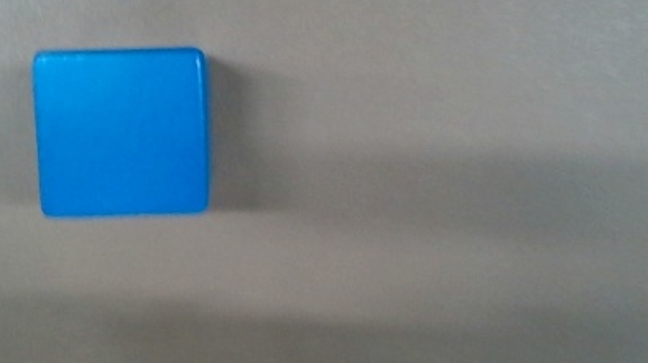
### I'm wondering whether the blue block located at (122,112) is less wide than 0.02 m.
No

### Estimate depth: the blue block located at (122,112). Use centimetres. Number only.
18.4

